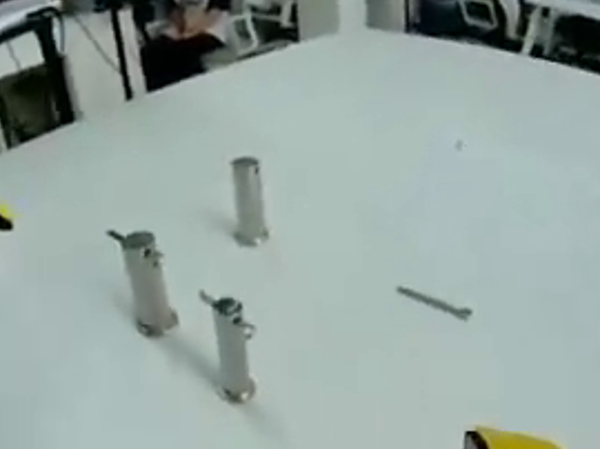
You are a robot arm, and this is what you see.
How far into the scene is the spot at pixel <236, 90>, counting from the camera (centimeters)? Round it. Around 70 centimeters.
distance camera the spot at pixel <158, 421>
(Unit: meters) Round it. I'd estimate 0.22 meters.
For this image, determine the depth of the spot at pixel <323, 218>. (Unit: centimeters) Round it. 38 centimeters from the camera.
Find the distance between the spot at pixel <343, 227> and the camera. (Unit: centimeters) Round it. I'd say 37 centimeters.
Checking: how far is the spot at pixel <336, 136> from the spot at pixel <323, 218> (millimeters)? I'd say 174 millimeters.
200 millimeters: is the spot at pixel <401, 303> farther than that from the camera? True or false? True.
